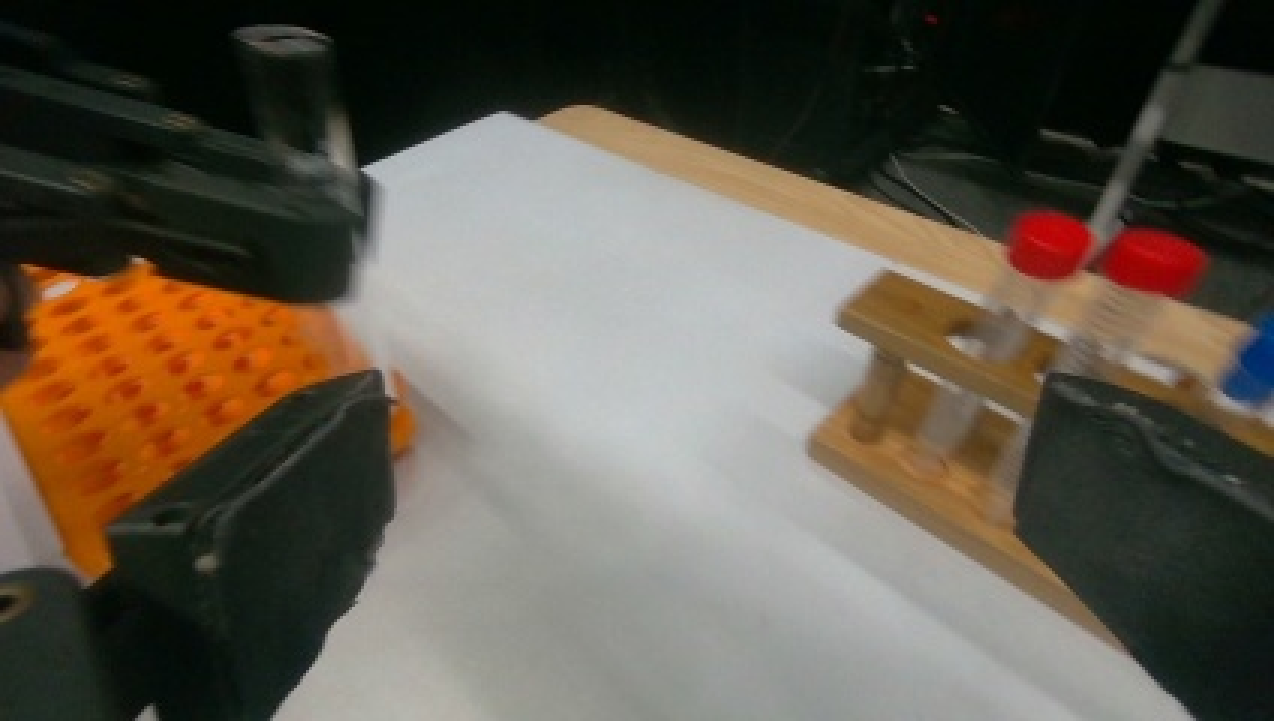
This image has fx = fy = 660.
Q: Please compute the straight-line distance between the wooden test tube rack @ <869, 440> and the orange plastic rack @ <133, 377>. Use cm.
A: 32.3 cm
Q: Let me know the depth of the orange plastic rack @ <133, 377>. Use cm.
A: 28.6 cm
